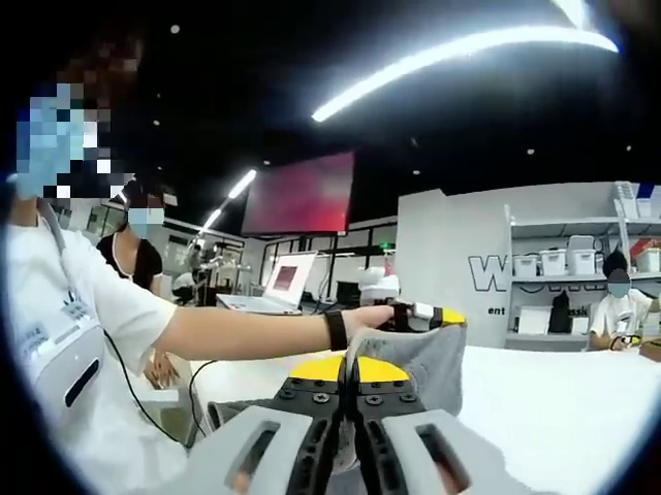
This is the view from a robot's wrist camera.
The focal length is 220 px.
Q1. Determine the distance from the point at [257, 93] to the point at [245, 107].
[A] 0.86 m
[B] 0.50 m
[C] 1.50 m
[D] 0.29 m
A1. D

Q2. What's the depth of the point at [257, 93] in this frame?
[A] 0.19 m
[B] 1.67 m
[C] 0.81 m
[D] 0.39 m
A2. B

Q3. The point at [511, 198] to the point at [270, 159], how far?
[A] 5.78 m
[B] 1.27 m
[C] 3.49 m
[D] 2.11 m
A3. C

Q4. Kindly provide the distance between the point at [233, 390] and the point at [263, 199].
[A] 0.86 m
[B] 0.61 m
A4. A

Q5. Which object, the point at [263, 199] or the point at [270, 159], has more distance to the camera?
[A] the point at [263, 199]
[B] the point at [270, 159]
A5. B

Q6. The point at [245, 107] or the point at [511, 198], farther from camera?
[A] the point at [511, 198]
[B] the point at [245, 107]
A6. A

